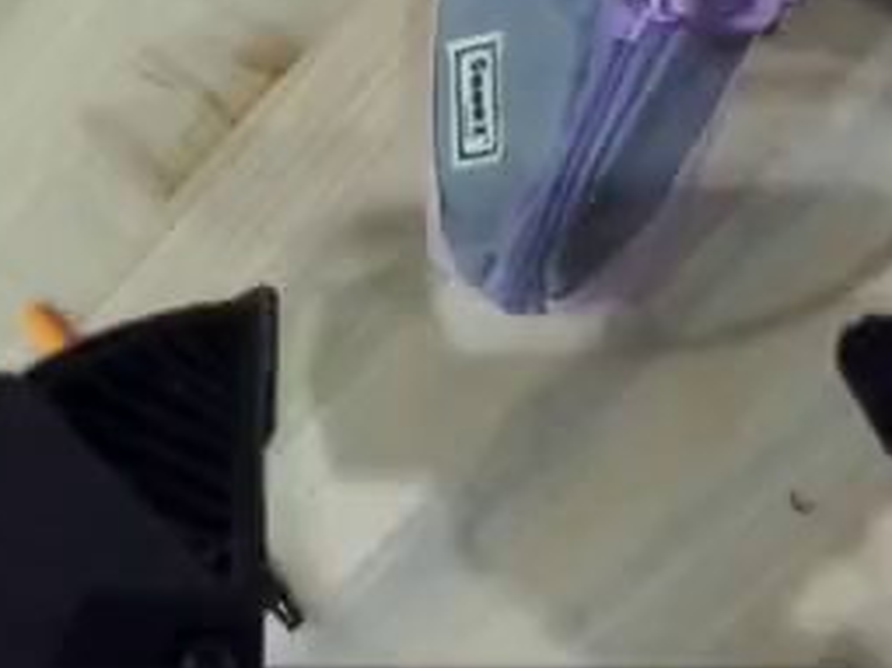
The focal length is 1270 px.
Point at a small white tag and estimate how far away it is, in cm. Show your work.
Pixel: (477, 54)
Opposite edges: (475, 36), (475, 166)
Apparent span = 166 - 36 = 130 px
True span ~ 3.9 cm
Distance from the camera = focal length * true span / apparent span = 1270 * 3.9 / 130 = 38.1 cm
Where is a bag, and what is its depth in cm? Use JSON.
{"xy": [585, 47], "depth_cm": 34.6}
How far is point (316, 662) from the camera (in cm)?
44.2
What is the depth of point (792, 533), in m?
0.41
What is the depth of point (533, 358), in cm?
43.0
